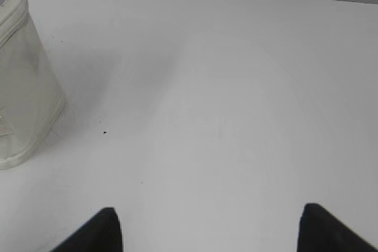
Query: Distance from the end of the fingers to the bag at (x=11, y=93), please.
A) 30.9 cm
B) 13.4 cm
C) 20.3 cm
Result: A) 30.9 cm
